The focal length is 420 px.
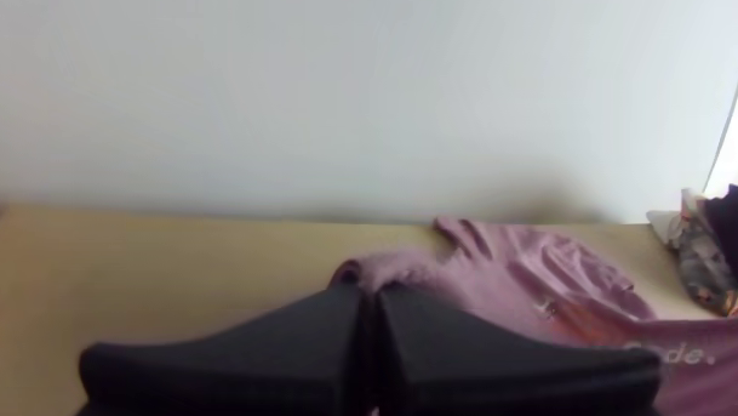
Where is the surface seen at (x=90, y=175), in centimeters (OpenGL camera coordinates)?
(-42.3, 4.3, -53.3)

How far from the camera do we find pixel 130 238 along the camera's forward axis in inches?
16.34

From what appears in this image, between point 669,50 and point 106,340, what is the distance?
1.04 m

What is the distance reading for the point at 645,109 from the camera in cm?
72.8

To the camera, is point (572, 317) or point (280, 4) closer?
point (572, 317)

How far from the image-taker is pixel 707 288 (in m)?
0.48

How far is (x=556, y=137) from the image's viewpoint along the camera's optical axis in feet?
2.31

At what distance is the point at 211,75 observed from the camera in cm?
51.6

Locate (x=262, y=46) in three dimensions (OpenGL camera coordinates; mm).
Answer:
(-143, 213, -514)

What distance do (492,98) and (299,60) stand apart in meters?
0.31

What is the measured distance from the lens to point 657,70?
0.69m

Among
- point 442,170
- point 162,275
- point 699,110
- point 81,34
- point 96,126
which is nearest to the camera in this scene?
point 162,275

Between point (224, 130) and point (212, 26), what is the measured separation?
0.15 m

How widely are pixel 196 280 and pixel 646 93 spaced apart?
87.1 centimetres

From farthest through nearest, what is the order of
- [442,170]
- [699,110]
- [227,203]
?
[699,110] → [442,170] → [227,203]

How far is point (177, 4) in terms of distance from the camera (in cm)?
45.8

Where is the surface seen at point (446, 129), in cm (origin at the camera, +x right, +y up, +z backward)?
(12.2, 12.3, -64.2)

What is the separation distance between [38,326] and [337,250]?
0.33 meters

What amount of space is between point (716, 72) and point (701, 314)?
69.1 cm

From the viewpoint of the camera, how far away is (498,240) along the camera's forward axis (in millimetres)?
535

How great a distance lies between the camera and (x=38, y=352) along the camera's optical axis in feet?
0.82

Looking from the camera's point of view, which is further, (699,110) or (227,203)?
(699,110)

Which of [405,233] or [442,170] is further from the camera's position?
[442,170]
